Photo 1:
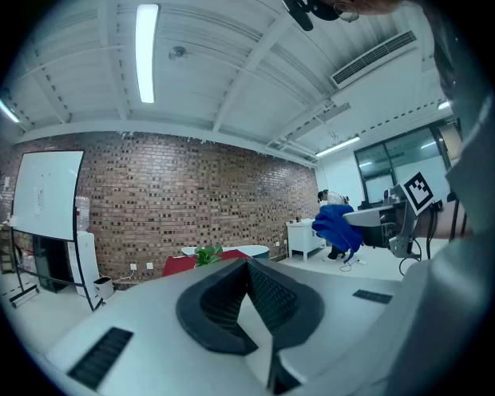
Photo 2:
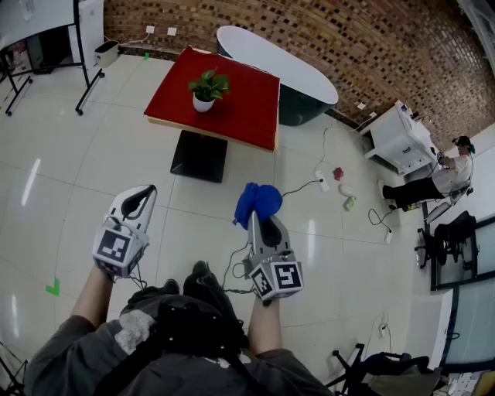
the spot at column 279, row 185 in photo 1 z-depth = 4.00m
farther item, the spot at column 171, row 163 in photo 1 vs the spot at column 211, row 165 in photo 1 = The spot at column 211, row 165 in photo 1
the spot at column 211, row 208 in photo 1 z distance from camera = 2.72m
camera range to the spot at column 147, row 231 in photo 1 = 1.98m
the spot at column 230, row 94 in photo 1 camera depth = 2.08m
